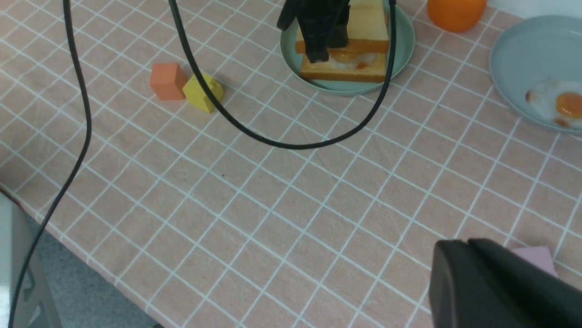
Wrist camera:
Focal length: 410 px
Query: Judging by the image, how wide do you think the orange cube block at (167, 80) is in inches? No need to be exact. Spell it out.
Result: Two inches
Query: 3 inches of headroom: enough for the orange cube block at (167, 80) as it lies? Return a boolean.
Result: True
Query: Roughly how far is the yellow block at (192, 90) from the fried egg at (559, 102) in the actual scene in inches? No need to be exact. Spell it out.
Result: Eighteen inches
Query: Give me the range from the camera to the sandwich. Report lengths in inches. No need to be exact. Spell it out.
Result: Twenty-two inches
